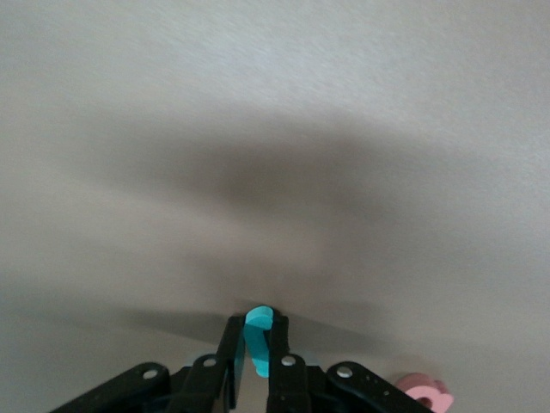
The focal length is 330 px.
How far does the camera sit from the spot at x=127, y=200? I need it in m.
I'd say 0.144 m.
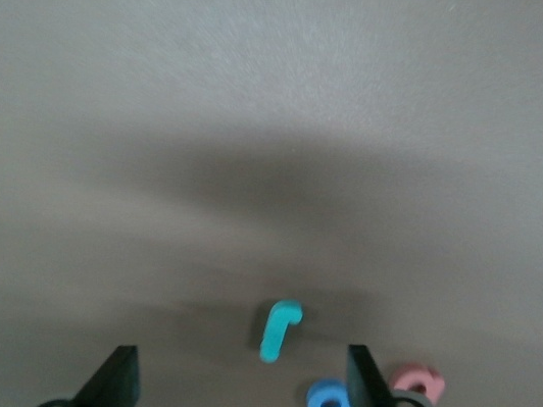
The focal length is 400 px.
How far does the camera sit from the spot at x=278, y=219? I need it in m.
I'd say 0.191 m.
